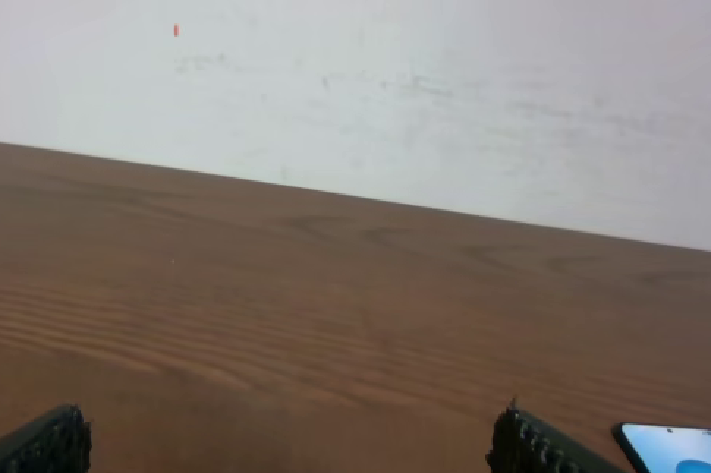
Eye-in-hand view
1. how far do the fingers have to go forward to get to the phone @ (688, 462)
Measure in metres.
0.145 m
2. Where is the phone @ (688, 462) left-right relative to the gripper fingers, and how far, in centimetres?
right 25.2 cm
